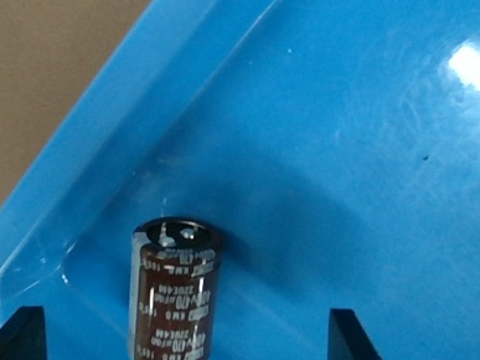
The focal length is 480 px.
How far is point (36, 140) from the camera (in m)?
0.178
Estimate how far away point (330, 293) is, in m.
0.170
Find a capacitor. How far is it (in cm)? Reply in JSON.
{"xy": [176, 260], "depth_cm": 14.6}
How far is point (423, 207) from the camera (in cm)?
15.6
